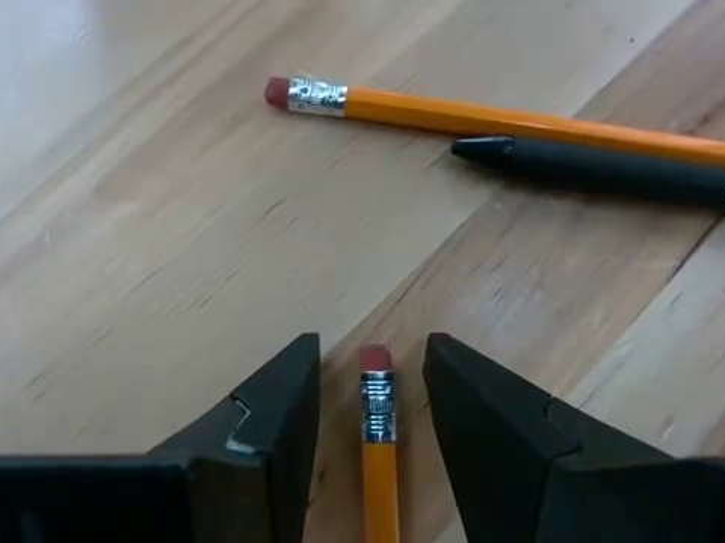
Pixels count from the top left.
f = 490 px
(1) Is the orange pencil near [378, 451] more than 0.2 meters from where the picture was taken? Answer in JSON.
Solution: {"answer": false}
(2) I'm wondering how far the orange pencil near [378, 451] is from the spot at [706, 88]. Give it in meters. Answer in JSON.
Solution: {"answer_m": 0.125}
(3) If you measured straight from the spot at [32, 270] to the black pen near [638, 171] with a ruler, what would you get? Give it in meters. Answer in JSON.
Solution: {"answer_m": 0.141}
